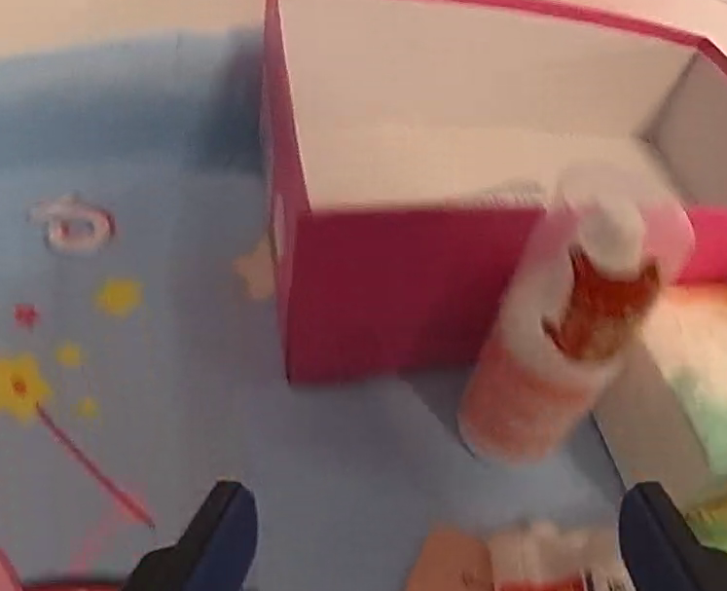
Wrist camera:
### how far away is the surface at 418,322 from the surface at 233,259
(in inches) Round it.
roughly 4 in

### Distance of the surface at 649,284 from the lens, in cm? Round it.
roughly 15 cm

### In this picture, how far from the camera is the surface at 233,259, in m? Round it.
roughly 0.28 m

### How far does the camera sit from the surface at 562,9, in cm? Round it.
roughly 31 cm

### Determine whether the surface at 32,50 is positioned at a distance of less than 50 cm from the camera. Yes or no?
yes

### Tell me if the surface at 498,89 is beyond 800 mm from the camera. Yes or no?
no

